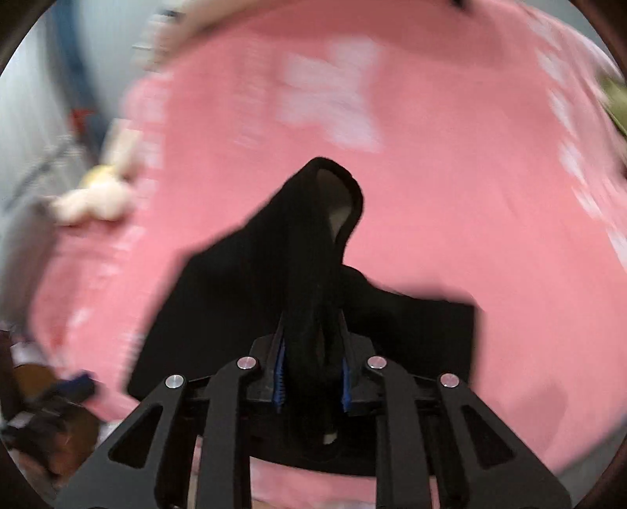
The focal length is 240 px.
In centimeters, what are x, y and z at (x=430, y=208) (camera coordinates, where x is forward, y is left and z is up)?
(31.7, -17.7, 6.7)

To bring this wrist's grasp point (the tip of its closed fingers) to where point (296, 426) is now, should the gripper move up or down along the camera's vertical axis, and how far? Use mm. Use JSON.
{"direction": "down", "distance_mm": 36}

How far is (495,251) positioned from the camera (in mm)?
233

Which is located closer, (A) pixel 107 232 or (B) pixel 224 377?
(B) pixel 224 377

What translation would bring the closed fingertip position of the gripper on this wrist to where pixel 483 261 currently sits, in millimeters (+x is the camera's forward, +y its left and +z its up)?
(102, -203, 28)

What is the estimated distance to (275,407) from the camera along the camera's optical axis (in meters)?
0.063

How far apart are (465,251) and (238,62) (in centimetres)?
61.2

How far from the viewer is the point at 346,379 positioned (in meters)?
0.073

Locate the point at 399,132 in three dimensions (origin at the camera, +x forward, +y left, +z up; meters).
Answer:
(0.374, -0.161, 0.219)

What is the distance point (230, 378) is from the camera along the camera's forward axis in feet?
0.226

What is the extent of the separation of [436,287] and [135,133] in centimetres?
90.0

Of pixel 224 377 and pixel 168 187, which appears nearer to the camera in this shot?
pixel 224 377

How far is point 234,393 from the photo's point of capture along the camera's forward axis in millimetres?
62

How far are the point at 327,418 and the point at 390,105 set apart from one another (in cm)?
47.2

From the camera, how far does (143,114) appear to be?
563 mm

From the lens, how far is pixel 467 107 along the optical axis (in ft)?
1.038

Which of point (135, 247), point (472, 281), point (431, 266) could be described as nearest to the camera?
point (472, 281)

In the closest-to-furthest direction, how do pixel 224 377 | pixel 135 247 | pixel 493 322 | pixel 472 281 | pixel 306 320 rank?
1. pixel 224 377
2. pixel 306 320
3. pixel 493 322
4. pixel 472 281
5. pixel 135 247

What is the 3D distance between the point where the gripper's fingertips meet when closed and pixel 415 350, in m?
0.104

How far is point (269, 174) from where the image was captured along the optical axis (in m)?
0.463

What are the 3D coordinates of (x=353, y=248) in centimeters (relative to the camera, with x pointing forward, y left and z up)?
(32.7, -6.0, 0.8)

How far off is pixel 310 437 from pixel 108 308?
545 mm

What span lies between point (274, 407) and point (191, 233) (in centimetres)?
48.3

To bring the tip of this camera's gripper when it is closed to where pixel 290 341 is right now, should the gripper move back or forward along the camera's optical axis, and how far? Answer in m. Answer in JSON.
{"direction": "back", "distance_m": 0.041}

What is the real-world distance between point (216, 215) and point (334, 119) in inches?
12.16

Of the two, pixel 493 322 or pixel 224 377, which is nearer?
pixel 224 377

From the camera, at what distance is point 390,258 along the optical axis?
0.291m
